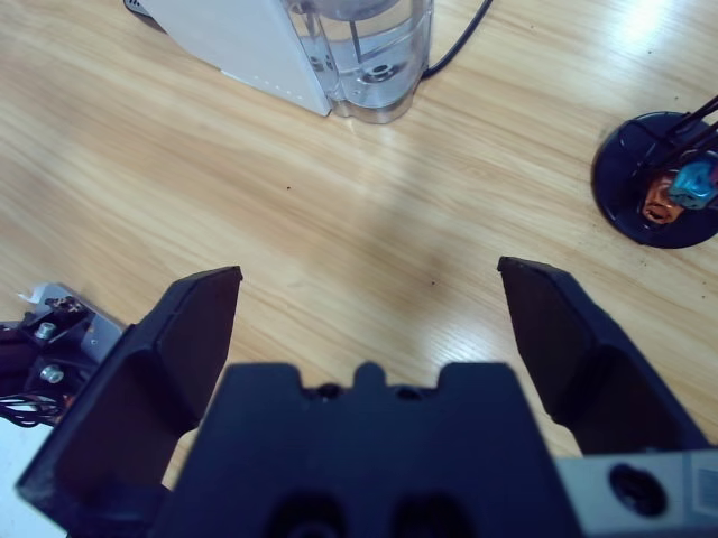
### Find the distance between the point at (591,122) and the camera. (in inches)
11 in

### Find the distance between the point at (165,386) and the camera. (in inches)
3 in

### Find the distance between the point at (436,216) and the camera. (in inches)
11 in

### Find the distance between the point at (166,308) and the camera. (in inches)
3 in

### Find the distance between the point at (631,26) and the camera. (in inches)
11 in

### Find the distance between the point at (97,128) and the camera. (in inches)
14 in

